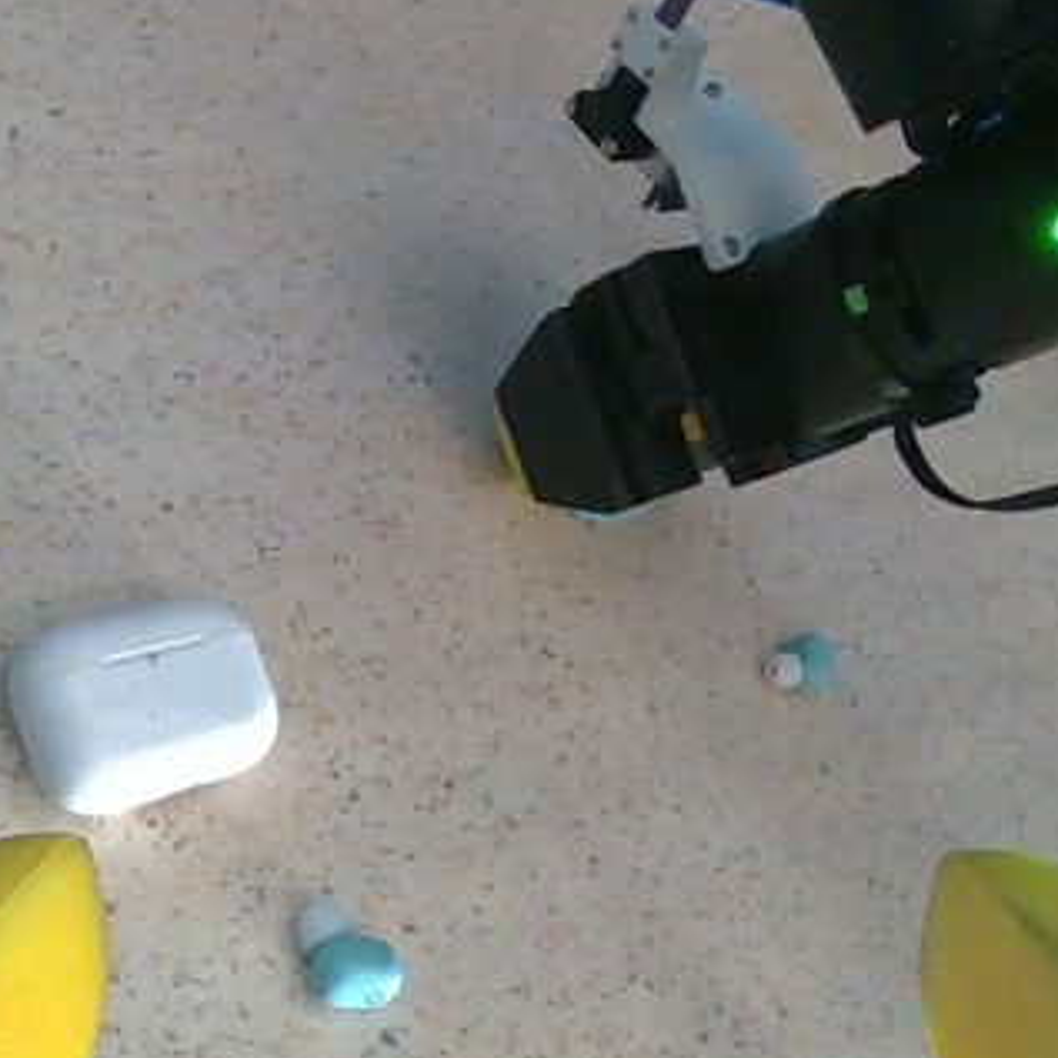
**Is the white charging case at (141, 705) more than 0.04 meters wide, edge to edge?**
Yep

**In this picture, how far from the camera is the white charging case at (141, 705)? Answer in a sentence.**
Measured from the camera, the white charging case at (141, 705) is 290 millimeters away.

